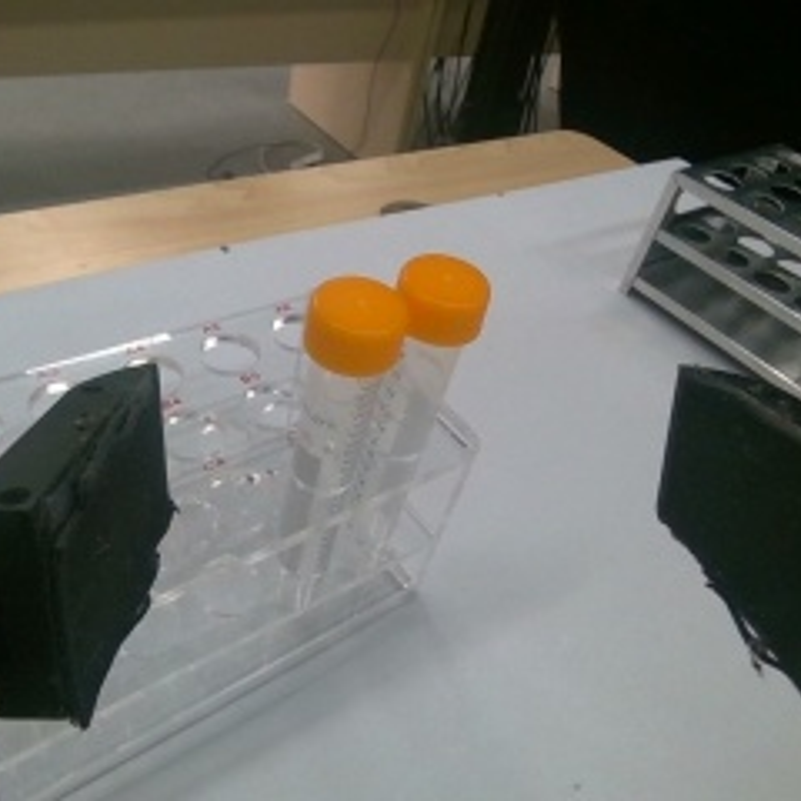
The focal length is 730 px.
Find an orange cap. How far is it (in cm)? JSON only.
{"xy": [358, 318], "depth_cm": 14.5}
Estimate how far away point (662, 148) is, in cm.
127.2
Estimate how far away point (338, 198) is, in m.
0.48
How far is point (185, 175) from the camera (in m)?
1.88
